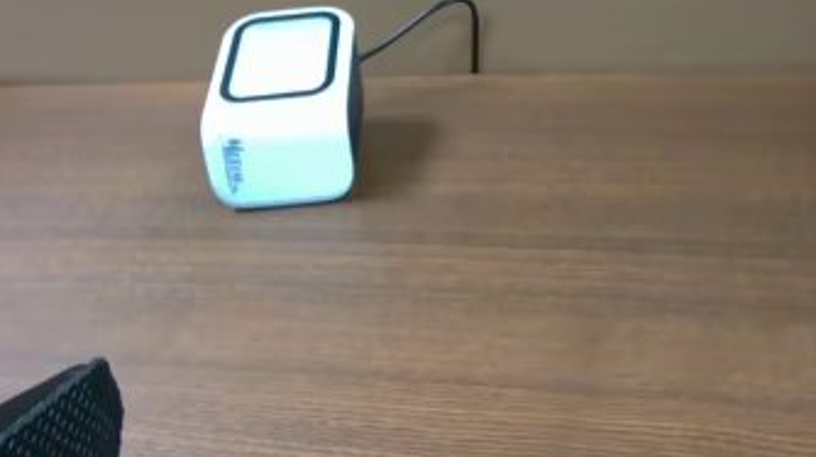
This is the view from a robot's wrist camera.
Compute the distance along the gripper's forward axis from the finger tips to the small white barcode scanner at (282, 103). 35.9 cm.
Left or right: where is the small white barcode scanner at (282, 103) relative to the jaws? Left.
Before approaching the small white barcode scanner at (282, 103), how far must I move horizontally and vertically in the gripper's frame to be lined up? Left by 13.3 cm and down by 11.9 cm.
